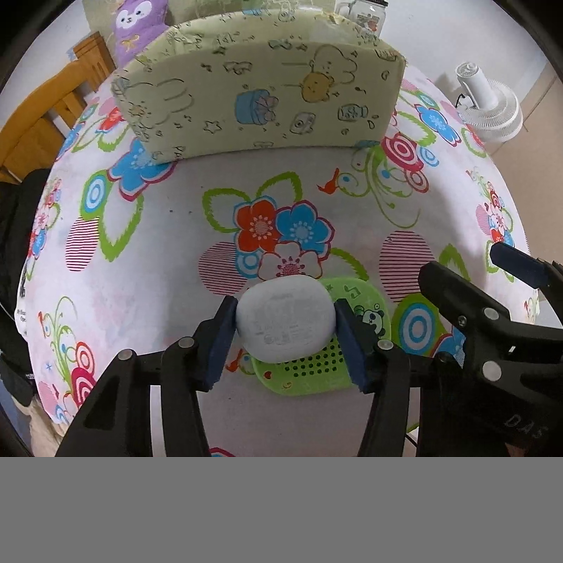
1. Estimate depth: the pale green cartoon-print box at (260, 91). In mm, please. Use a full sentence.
In camera coordinates, the pale green cartoon-print box at (260, 91) has a depth of 110 mm.
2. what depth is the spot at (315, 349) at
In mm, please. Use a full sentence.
Seen from the camera, the spot at (315, 349) lies at a depth of 100 mm.
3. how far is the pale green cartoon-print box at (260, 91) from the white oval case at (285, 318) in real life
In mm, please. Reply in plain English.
Straight-line distance, the white oval case at (285, 318) to the pale green cartoon-print box at (260, 91): 133 mm.
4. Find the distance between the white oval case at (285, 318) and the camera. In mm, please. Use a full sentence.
Measured from the camera, the white oval case at (285, 318) is 100 mm away.
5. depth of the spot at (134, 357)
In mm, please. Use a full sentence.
The range from the camera to the spot at (134, 357) is 61 mm.
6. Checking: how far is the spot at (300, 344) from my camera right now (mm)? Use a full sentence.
By my estimate, the spot at (300, 344) is 98 mm from the camera.
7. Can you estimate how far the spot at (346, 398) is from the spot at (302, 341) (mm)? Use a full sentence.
The Euclidean distance from the spot at (302, 341) to the spot at (346, 398) measures 69 mm.
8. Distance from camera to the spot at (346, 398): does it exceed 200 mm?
No.
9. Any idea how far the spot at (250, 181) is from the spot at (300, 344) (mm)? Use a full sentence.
A string stretched from the spot at (250, 181) to the spot at (300, 344) would measure 121 mm.
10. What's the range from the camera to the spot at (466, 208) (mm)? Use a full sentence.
The camera's distance to the spot at (466, 208) comes out to 168 mm.
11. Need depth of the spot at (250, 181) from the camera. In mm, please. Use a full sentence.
The camera's distance to the spot at (250, 181) comes out to 160 mm.
